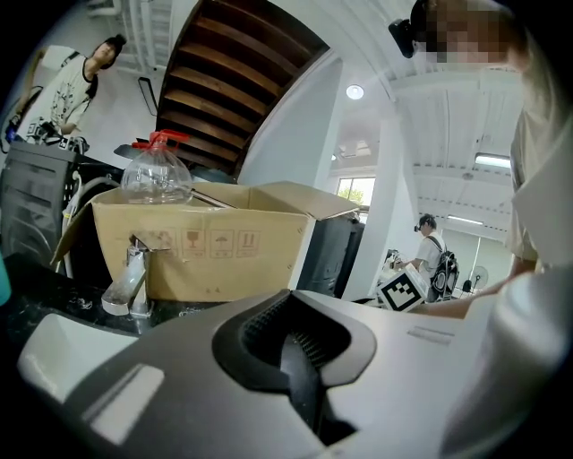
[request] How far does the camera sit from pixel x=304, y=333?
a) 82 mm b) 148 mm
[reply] a)
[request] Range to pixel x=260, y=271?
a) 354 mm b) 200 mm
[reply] a)
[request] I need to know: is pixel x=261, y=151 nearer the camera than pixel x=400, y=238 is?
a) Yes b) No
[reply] a)
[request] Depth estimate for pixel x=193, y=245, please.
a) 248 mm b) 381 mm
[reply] a)
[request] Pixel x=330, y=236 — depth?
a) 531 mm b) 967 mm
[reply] b)
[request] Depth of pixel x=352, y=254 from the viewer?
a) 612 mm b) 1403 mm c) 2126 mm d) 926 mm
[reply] b)
